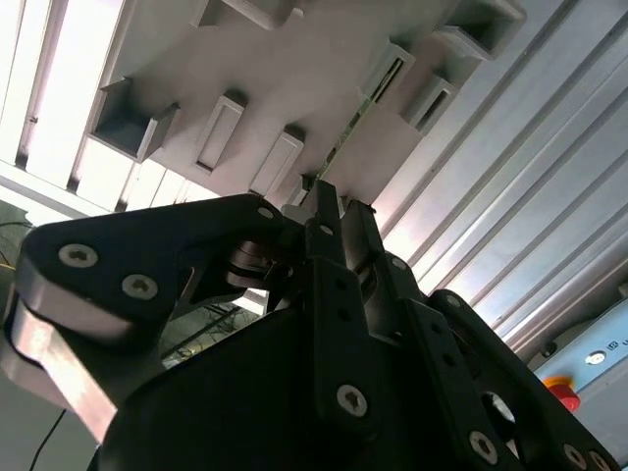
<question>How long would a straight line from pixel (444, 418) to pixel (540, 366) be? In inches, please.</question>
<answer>14.6 inches</answer>
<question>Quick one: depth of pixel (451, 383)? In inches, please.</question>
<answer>3.1 inches</answer>
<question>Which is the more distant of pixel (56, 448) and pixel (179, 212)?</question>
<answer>pixel (56, 448)</answer>
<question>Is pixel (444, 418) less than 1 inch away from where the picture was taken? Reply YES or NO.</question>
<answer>NO</answer>
